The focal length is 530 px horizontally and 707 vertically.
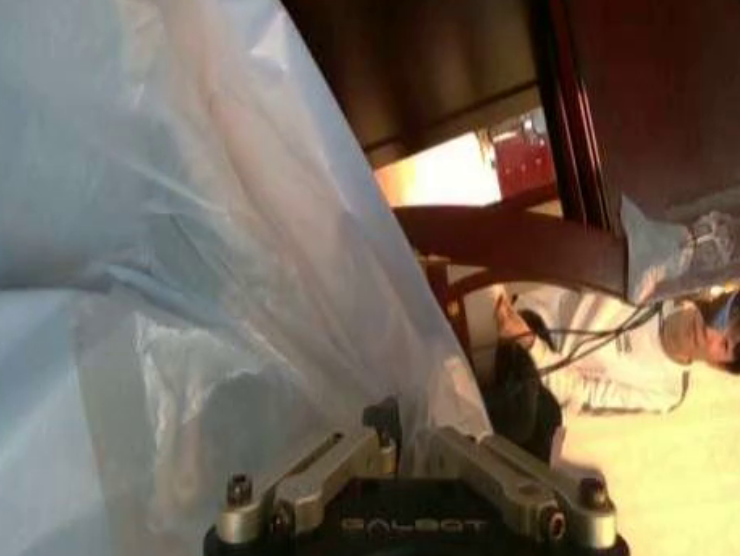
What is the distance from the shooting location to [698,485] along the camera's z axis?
1.94 meters

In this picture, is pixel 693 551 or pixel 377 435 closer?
pixel 377 435

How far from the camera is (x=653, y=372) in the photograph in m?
1.75

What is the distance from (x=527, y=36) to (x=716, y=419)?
4.800 feet

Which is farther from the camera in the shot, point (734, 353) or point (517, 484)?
point (734, 353)

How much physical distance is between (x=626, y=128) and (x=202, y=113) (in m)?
0.33

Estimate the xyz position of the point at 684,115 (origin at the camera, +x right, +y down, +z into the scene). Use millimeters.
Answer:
(238, -92, 392)

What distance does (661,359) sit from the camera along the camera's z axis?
1.73 metres

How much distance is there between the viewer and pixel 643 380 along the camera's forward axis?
1766 millimetres

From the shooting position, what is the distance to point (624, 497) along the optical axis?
78.32 inches

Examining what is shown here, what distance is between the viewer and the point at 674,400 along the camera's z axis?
180.6 centimetres

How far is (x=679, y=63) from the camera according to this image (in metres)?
0.39

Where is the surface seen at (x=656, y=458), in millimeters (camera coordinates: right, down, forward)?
(1063, 499, 1960)

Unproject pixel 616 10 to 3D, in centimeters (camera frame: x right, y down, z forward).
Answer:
(19.4, -15.8, 40.4)

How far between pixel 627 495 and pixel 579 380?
47.4cm

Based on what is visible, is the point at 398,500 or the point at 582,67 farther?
the point at 582,67

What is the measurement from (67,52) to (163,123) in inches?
1.85

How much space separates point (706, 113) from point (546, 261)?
0.14 metres

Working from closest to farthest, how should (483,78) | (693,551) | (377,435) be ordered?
1. (377,435)
2. (483,78)
3. (693,551)

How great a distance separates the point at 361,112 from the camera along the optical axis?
3.934ft

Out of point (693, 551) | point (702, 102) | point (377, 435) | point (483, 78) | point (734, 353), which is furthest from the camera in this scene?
point (693, 551)

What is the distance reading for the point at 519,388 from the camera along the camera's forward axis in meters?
1.55

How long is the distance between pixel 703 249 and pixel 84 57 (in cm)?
41.1
